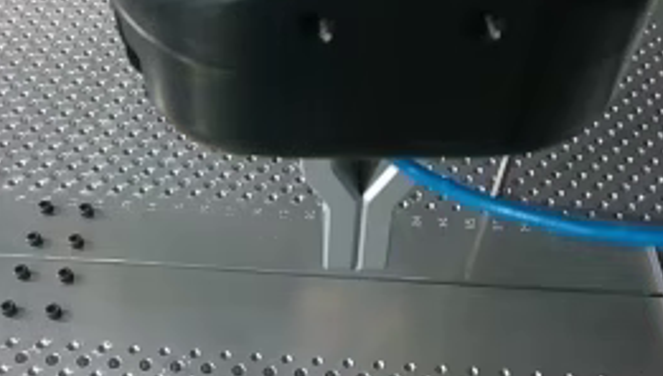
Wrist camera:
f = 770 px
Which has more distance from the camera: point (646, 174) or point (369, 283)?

point (646, 174)

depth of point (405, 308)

526mm

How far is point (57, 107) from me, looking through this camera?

645mm

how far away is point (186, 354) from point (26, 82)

313mm

